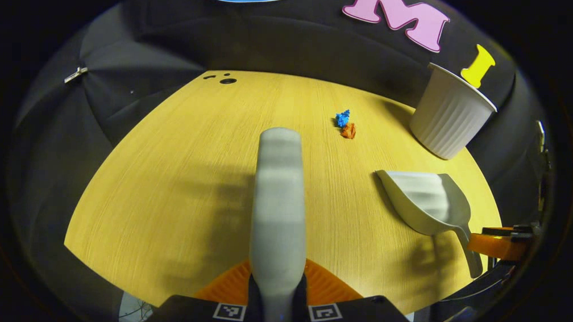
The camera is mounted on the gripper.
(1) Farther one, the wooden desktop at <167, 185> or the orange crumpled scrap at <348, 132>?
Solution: the orange crumpled scrap
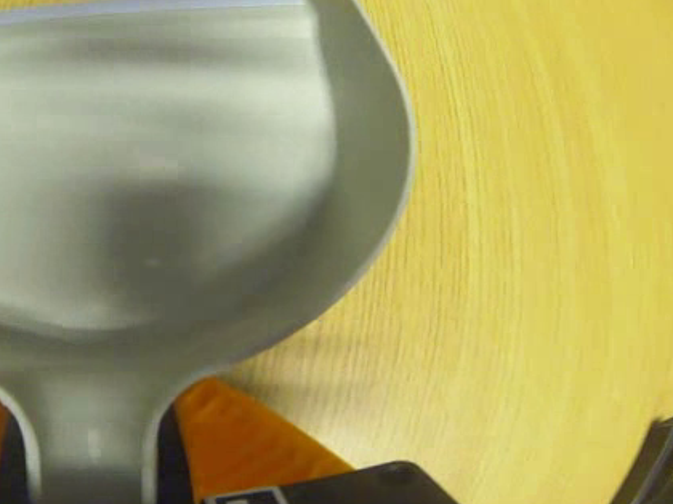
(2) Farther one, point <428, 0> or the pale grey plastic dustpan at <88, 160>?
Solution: point <428, 0>
